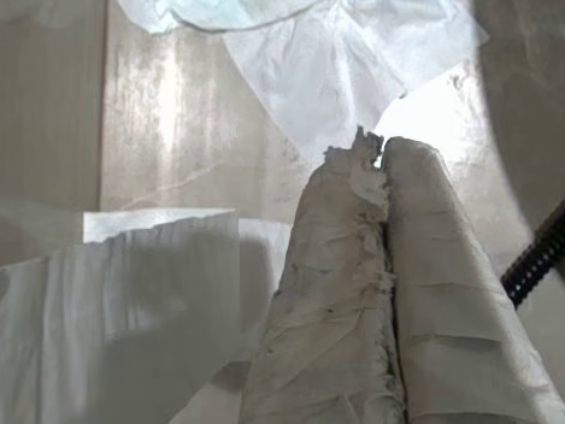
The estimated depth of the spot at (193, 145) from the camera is 61.3cm.
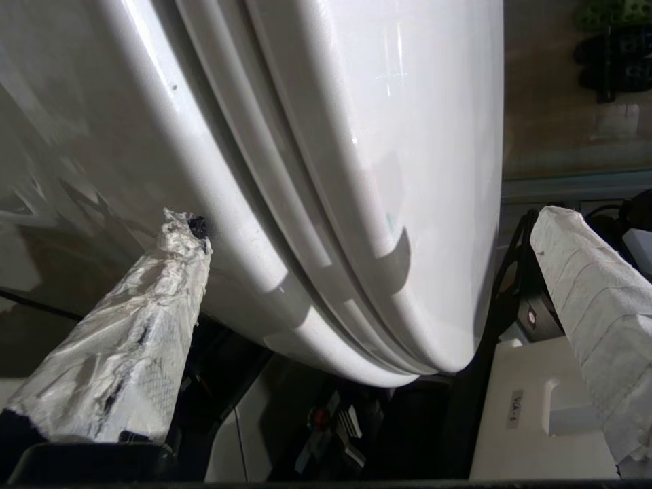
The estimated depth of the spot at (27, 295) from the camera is 46.6cm.
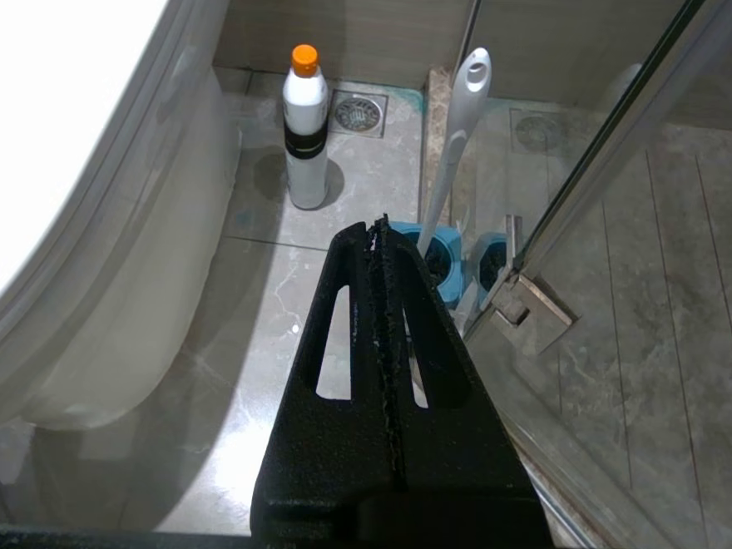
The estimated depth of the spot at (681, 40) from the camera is 25.6cm.
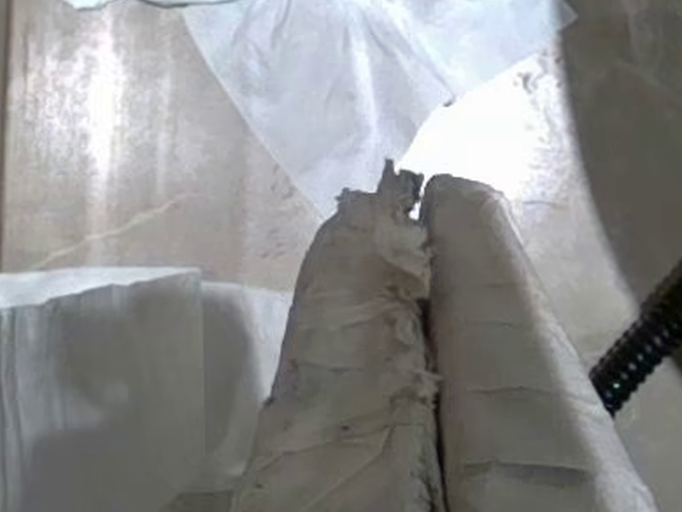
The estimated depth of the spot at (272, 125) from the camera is 59.8cm.
